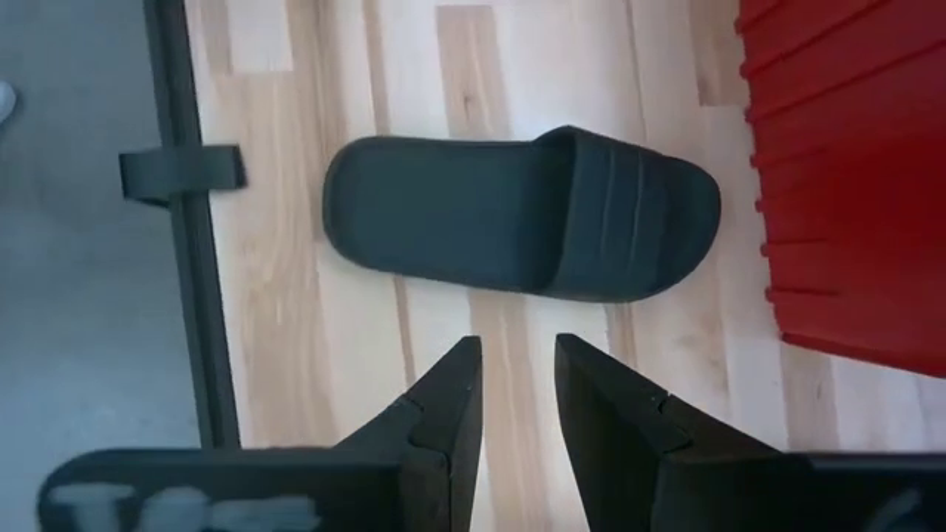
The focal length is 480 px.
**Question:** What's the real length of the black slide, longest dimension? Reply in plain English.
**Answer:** 9.3in end to end.

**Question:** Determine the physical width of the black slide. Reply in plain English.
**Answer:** roughly 3.4in

